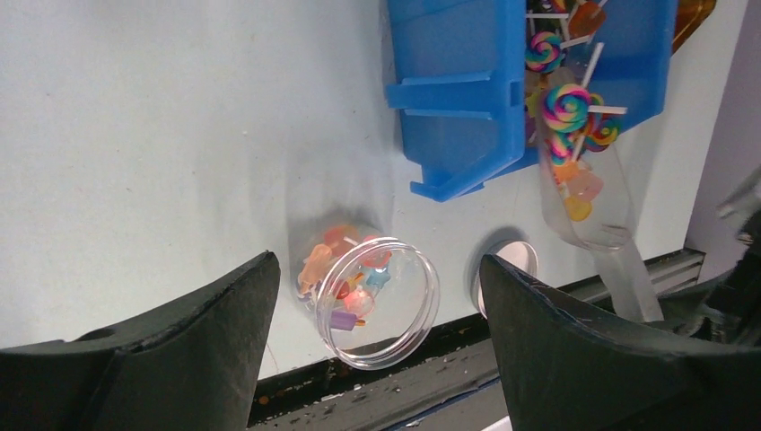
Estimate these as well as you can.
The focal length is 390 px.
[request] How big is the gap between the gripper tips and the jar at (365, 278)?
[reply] 139 mm
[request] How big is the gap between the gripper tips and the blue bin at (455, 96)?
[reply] 108 mm
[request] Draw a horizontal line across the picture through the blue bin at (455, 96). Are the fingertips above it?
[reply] no
